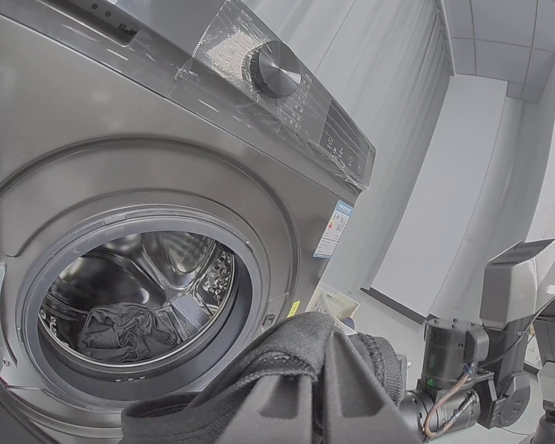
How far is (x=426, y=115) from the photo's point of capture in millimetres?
1920

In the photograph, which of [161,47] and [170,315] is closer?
[161,47]

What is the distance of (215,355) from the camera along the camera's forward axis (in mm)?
384

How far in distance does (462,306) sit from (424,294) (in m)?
0.46

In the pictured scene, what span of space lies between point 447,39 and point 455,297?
278.5 cm

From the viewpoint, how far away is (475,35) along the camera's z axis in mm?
1427

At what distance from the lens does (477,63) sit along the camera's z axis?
1.76 m

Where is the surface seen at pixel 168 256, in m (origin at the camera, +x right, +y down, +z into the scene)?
(-0.267, 0.086, 0.568)

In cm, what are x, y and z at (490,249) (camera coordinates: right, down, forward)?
(216.3, 33.3, 185.9)

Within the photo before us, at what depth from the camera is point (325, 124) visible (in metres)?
0.30

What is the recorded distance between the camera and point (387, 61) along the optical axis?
1182 mm

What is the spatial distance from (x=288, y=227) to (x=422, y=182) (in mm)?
2458

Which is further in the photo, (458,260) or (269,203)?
(458,260)

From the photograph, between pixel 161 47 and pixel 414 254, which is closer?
pixel 161 47

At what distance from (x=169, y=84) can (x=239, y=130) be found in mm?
81

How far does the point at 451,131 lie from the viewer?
2098 millimetres

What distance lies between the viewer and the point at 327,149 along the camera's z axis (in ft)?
1.04

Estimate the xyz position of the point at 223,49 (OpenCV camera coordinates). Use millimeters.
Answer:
(-53, -151, 180)

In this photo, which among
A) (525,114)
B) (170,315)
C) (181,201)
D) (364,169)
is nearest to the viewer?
(181,201)

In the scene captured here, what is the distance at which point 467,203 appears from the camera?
6.429 feet

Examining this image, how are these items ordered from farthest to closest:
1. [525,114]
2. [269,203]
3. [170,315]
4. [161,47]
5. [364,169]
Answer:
[525,114] > [170,315] > [364,169] > [269,203] > [161,47]

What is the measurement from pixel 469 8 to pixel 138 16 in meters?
2.73

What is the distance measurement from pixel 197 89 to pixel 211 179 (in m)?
0.09
